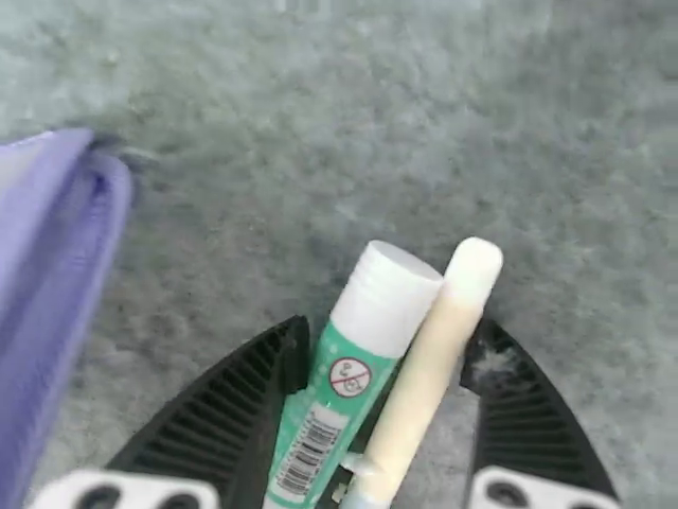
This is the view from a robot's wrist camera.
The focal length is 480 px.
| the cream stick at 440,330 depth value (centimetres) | 11.8 |
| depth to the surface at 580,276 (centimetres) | 11.6 |
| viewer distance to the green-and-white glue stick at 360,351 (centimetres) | 11.2 |
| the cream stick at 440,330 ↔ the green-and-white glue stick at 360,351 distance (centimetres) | 2.1 |
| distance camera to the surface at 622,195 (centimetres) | 11.2 |
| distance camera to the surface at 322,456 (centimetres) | 11.6 |
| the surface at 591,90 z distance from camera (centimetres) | 11.0 |
